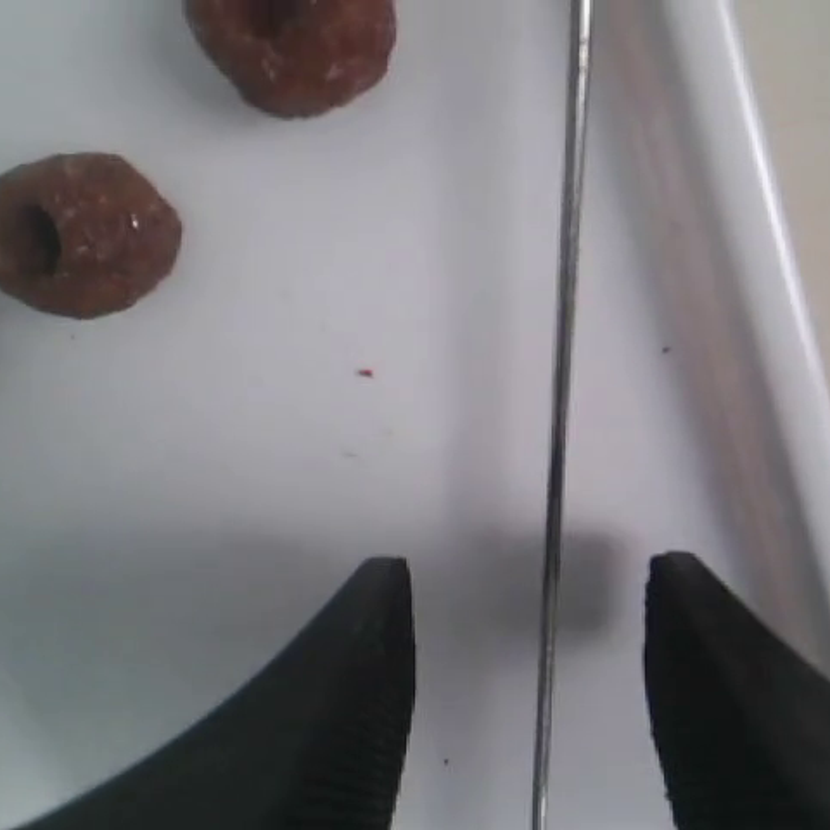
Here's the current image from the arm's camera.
Say the white tray at (191,462) is blown rightward. Does it drift toward the edge or the middle of the image? the middle
When the white tray at (191,462) is dragged toward the photo's centre, which side of it trails, left or right? left
